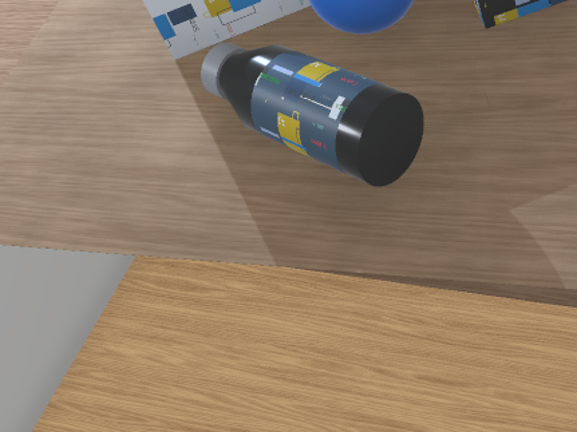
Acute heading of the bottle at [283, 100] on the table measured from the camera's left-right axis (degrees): 44 deg
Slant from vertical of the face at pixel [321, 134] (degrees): 32 deg
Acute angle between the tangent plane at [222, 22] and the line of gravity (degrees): 0 deg
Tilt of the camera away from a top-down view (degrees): 46 deg
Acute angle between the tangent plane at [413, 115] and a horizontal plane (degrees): 90 deg
